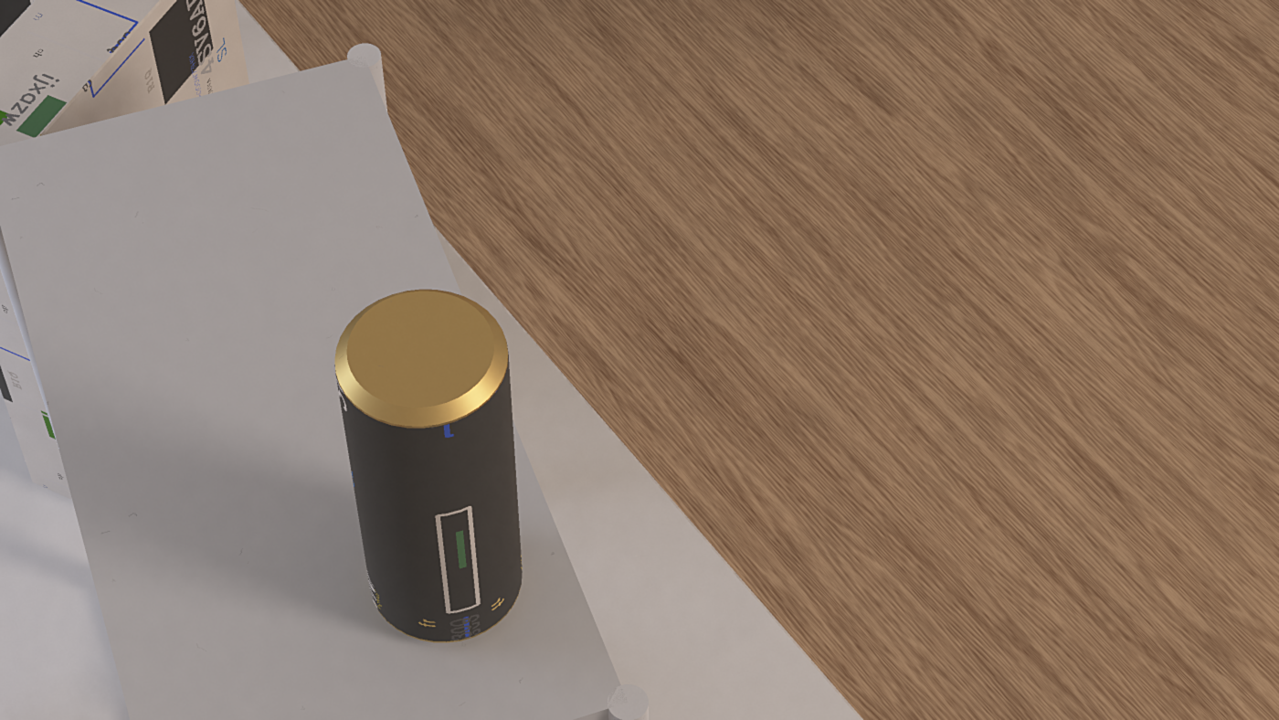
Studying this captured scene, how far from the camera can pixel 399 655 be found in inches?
32.03

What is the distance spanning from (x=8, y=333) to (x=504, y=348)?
1.604 ft

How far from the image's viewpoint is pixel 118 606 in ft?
2.707

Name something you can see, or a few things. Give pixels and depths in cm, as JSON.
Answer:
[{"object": "can", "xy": [432, 461], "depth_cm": 72.7}]

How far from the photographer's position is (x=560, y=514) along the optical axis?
1.247 meters

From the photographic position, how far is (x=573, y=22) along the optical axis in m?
2.347

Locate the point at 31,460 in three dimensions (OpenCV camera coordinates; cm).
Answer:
(-31.6, 5.2, 123.7)

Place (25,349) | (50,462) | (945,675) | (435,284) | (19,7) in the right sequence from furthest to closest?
(945,675) > (19,7) > (50,462) > (25,349) > (435,284)

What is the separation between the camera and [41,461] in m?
1.233

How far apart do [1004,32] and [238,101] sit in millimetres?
1482

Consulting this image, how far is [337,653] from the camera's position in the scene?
32.04 inches

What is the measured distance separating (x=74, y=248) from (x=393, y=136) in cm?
13.4

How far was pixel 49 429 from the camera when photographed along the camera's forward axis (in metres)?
1.200

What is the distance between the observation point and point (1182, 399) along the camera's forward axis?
206.8 centimetres

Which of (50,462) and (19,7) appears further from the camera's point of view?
(19,7)

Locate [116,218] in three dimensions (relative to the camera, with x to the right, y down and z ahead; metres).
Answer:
(-0.205, -0.055, 0.933)

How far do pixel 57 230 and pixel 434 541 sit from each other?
0.257 meters

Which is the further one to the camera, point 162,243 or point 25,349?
point 25,349
